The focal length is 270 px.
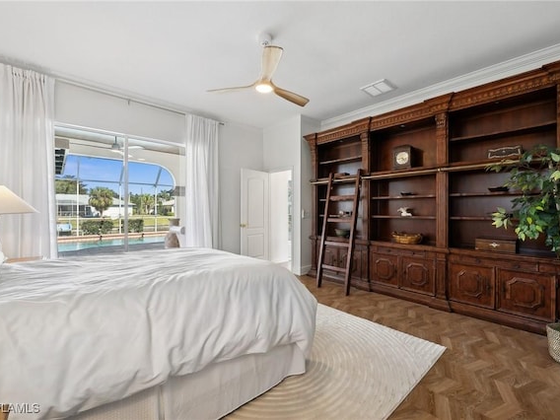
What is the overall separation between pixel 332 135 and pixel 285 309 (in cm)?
357

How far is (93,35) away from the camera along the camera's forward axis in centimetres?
270

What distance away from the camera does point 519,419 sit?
5.12ft

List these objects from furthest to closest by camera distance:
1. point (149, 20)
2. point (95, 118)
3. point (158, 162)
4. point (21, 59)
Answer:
point (158, 162) > point (95, 118) > point (21, 59) > point (149, 20)

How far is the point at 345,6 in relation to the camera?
2.25m

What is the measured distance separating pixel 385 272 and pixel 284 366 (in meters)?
2.55

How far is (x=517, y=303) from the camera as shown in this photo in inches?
109

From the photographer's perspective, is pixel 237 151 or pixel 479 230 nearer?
pixel 479 230

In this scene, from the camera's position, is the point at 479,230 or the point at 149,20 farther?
the point at 479,230

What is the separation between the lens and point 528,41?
2.70 metres

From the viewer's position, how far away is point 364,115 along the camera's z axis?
4.64 metres

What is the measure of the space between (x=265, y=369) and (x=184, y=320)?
728mm

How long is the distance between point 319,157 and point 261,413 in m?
4.27

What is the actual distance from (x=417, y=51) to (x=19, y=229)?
4.88 m

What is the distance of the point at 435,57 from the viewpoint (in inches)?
118

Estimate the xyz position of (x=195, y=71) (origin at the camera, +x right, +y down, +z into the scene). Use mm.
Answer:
(-1030, -1703, 3357)

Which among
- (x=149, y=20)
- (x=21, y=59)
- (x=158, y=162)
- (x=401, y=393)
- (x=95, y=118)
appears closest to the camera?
(x=401, y=393)

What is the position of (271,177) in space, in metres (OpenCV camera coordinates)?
(-0.18, -0.73, 6.16)

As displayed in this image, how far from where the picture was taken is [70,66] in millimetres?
3273

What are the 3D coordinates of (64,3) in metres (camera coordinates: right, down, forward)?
(-1.77, -1.70, 2.28)

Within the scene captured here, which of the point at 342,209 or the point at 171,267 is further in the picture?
the point at 342,209

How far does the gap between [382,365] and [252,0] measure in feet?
10.2

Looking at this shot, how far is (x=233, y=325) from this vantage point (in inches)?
61.4
